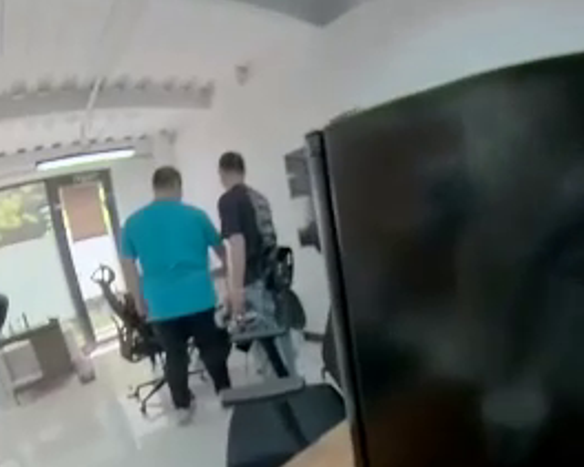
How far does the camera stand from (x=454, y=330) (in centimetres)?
27.7

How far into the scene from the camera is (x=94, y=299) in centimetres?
412.0

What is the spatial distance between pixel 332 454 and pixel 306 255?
2382mm

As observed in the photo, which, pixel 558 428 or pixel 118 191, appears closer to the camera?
pixel 558 428

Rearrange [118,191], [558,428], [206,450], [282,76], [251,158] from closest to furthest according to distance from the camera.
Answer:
1. [558,428]
2. [206,450]
3. [282,76]
4. [251,158]
5. [118,191]

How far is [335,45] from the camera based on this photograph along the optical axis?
96.60 inches

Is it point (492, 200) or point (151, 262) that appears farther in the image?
point (151, 262)

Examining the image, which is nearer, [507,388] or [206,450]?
[507,388]

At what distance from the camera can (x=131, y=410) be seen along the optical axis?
96.98 inches

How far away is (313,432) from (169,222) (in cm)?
156.2

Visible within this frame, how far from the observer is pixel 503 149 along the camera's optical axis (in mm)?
238

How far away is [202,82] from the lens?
3.537 metres

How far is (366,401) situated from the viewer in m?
0.367

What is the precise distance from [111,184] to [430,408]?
16.443ft

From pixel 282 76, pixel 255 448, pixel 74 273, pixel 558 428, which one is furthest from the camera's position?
pixel 74 273

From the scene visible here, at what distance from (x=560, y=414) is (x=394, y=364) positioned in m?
0.176

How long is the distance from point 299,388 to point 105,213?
4.482m

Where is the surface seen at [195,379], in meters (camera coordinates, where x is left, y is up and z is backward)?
(0.932, -1.312, -2.853)

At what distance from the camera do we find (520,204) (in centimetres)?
23.0

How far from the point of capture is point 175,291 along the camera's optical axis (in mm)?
2056

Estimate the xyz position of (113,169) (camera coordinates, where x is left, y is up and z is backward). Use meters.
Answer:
(2.423, 0.970, -4.524)

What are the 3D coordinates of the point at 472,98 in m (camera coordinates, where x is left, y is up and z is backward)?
(-0.139, 0.116, -0.252)

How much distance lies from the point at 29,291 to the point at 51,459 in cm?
249.9
